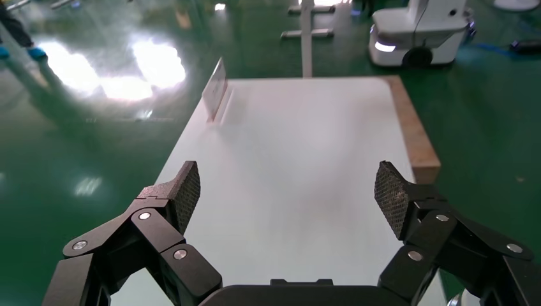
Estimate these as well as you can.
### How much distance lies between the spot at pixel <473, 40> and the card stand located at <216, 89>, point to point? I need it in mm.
My estimate is 2065 mm.

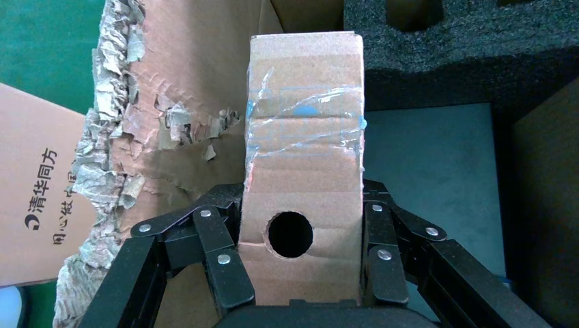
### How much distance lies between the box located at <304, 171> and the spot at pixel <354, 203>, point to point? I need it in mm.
My estimate is 26 mm.

